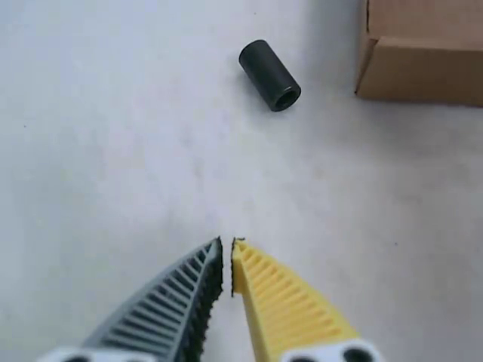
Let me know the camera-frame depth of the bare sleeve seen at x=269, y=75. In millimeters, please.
~172 mm
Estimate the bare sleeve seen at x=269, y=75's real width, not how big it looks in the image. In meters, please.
~0.018 m
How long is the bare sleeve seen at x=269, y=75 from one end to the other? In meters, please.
~0.039 m
